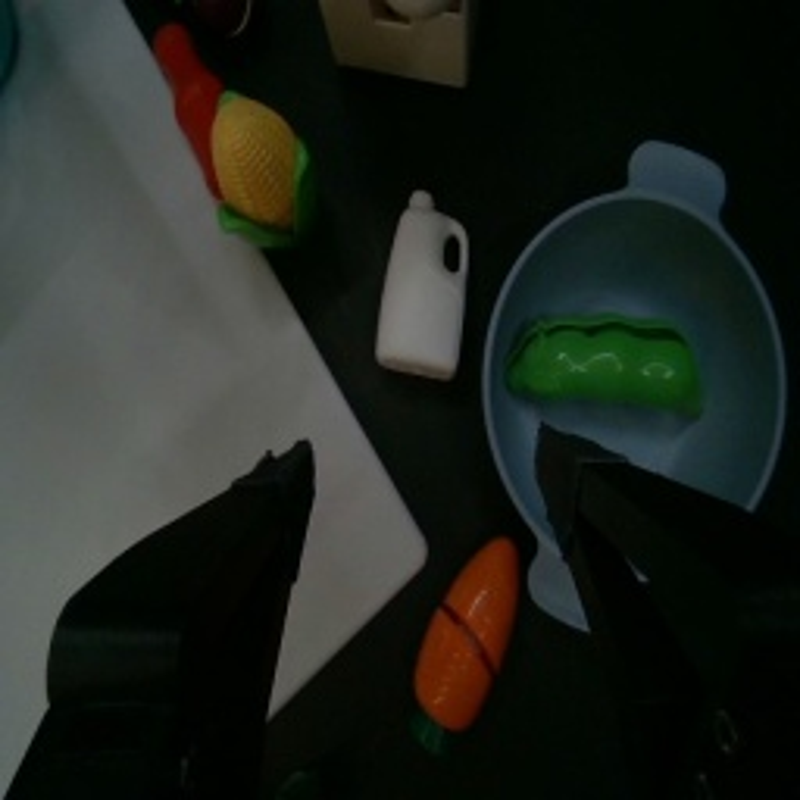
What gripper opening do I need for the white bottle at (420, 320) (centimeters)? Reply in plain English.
The physical width of the white bottle at (420, 320) comes out to 4.1 cm.
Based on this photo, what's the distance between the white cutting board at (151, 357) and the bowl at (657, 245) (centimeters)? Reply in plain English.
The vector from the white cutting board at (151, 357) to the bowl at (657, 245) has a length of 27.6 cm.
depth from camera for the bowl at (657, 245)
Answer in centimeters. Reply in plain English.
The picture puts the bowl at (657, 245) at a depth of 23.4 cm.
